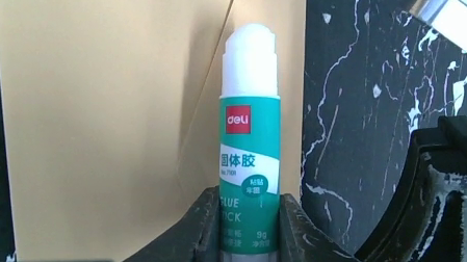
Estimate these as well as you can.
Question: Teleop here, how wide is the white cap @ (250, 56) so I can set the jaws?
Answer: Approx. 1.6 centimeters.

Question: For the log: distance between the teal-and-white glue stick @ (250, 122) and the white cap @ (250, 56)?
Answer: Approx. 2.0 centimeters.

